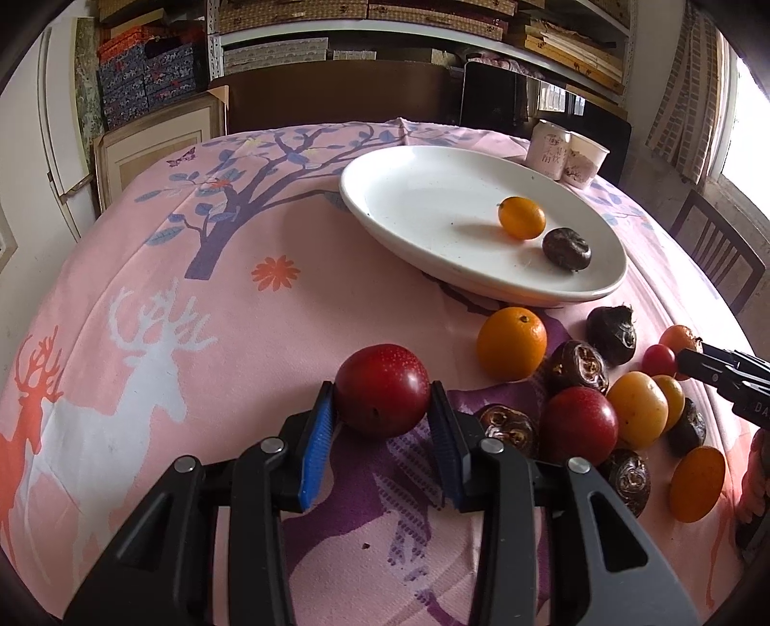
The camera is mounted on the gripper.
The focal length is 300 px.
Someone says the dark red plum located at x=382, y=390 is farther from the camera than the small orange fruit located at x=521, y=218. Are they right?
no
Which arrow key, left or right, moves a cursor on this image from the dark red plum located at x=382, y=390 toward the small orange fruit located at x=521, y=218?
right
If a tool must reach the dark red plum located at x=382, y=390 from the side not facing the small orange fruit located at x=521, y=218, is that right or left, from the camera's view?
left
